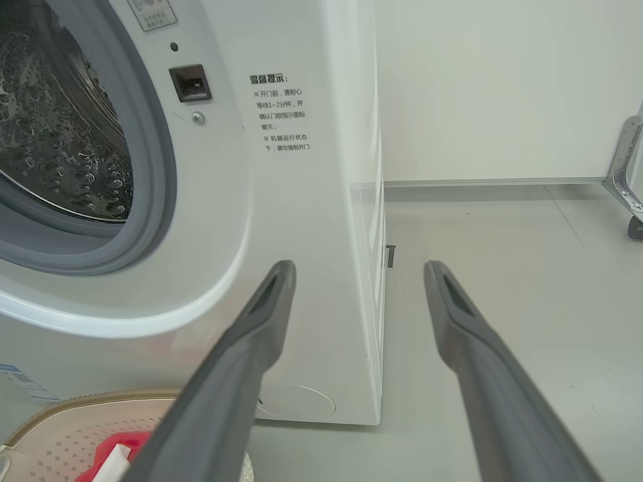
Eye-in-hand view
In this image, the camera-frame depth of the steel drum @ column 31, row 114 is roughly 479 millimetres.
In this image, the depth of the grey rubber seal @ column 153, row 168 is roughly 245 millimetres.
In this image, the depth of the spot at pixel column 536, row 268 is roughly 652 millimetres.
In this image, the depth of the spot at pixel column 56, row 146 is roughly 503 millimetres.
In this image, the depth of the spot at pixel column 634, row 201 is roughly 680 millimetres.
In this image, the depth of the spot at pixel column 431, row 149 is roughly 792 millimetres.
